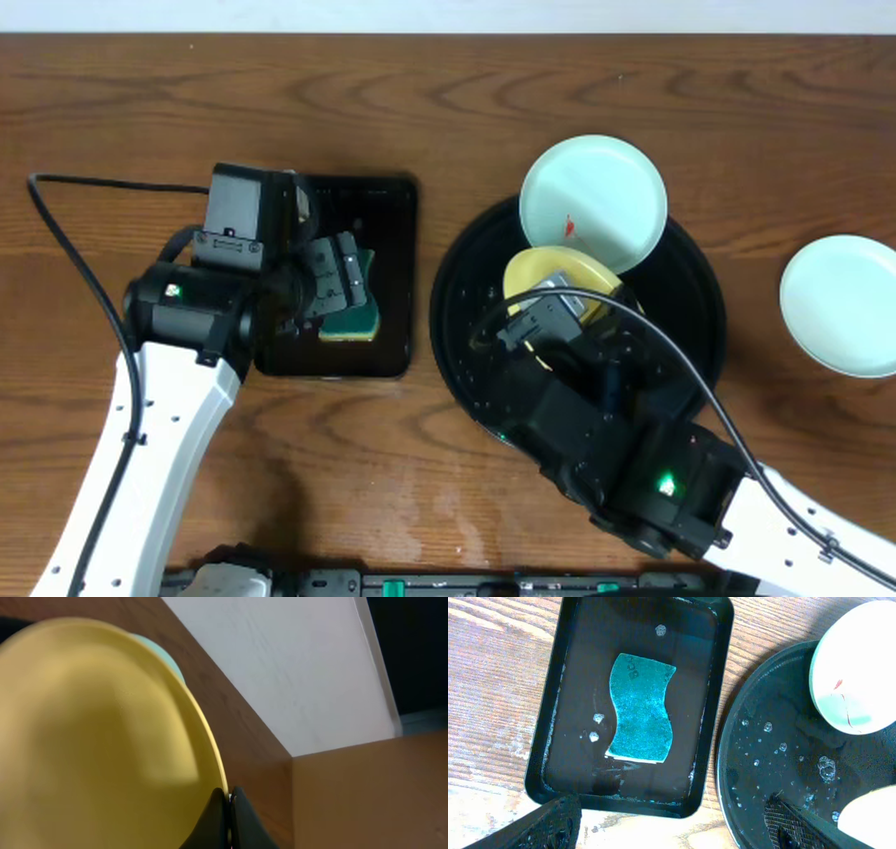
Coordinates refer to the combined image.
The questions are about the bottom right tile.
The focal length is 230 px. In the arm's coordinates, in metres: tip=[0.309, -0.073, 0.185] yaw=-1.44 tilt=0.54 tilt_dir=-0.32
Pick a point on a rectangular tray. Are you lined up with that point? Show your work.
Rectangular tray: pixel (560, 702)
Spot straight below the gripper: (633, 754)
Gap right in the image ≈ -0.083 m
Gap up in the image ≈ 0.060 m
Image right, in the arm's axes = (cos(yaw), sin(yaw)) = (cos(-1.44), sin(-1.44)) = (0.130, -0.991)
Image up, in the arm's axes = (-sin(yaw), cos(yaw)) = (0.991, 0.130)
Move = gap right × image right + gap up × image up = -0.083 × (0.130, -0.991) + 0.060 × (0.991, 0.130) = (0.049, 0.090) m
Target = tip + move = (0.309, -0.073) + (0.049, 0.090) = (0.358, 0.017) m
Distance to move = √(0.049² + 0.090²) = 0.102 m
Lined up (within 0.02 m)? 0.102 ≥ 0.02, so no
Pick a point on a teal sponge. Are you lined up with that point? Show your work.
Teal sponge: pixel (641, 708)
Spot straight below the gripper: (633, 754)
Gap right in the image ≈ 0.008 m
Gap up in the image ≈ 0.055 m
Image right, in the arm's axes = (cos(yaw), sin(yaw)) = (cos(-1.44), sin(-1.44)) = (0.130, -0.991)
Image up, in the arm's axes = (-sin(yaw), cos(yaw)) = (0.991, 0.130)
Move = gap right × image right + gap up × image up = 0.008 × (0.130, -0.991) + 0.055 × (0.991, 0.130) = (0.056, -0.001) m
Target = tip + move = (0.309, -0.073) + (0.056, -0.001) = (0.365, -0.074) m
Distance to move = √(0.056² + (-0.001)²) = 0.056 m
Lined up (within 0.02 m)? 0.056 ≥ 0.02, so no
